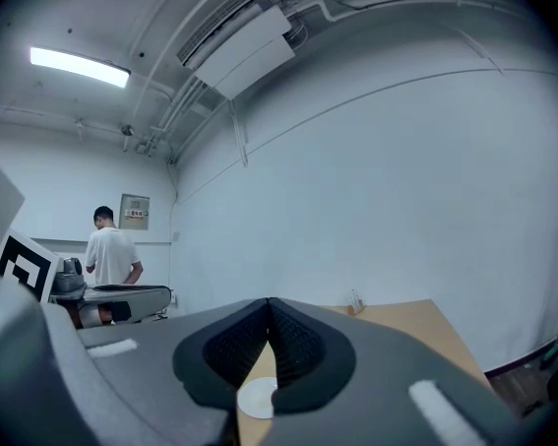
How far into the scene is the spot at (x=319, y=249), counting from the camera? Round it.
Roughly 0.91 m from the viewpoint.

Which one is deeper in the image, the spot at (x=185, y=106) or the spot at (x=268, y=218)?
It would be the spot at (x=185, y=106).

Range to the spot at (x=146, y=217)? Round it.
Close to 1.76 m.

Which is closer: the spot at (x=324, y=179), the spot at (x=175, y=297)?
Pretty sure it's the spot at (x=324, y=179).

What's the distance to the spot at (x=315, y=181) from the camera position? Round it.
Approximately 0.96 m.

